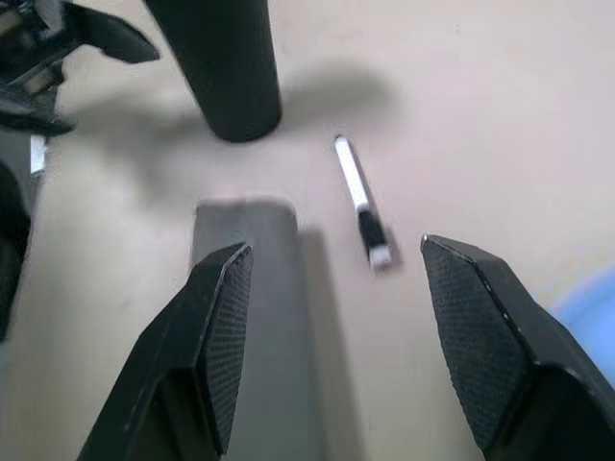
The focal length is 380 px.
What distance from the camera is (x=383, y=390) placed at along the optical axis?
0.567 ft

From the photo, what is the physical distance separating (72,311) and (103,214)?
0.074m

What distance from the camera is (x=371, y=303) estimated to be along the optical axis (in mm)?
200

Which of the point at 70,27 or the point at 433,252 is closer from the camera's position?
the point at 433,252

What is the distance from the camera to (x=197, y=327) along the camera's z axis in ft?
0.217

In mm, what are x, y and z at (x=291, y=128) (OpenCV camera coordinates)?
(-9, -79, 293)

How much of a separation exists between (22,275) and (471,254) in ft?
0.851

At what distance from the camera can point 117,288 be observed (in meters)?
0.230

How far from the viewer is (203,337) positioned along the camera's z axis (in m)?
0.065

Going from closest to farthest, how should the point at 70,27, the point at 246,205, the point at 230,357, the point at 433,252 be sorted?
1. the point at 230,357
2. the point at 433,252
3. the point at 246,205
4. the point at 70,27

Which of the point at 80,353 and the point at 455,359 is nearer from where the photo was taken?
the point at 455,359

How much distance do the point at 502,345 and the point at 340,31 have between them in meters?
0.362

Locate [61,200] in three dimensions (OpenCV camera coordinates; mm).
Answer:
(-181, -23, 282)

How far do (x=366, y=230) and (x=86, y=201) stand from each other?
0.206m

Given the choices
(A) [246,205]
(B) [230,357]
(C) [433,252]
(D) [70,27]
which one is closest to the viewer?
(B) [230,357]

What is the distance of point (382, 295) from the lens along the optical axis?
20.1 cm

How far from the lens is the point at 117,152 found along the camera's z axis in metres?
0.306

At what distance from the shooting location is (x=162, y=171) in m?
0.287

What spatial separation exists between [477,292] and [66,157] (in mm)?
334

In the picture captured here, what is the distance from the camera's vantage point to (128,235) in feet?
0.834

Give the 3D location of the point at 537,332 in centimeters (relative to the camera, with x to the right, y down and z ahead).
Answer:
(3.9, 1.7, 6.2)

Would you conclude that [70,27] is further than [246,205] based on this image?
Yes

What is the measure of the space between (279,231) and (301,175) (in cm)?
8.0
